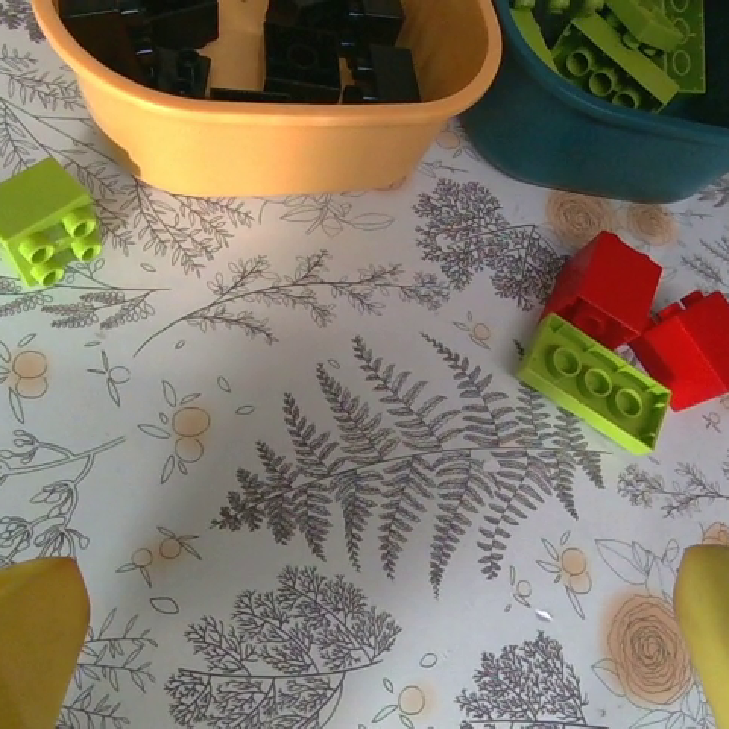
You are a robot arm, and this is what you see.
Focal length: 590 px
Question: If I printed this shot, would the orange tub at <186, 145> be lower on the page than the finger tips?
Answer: no

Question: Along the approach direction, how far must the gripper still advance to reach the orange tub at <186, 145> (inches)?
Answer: roughly 5.4 inches

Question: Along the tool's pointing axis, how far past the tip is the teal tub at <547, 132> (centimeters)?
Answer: roughly 20.0 centimeters

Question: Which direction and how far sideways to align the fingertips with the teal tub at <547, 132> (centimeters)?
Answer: 7.4 centimeters right

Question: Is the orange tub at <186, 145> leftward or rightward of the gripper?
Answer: left

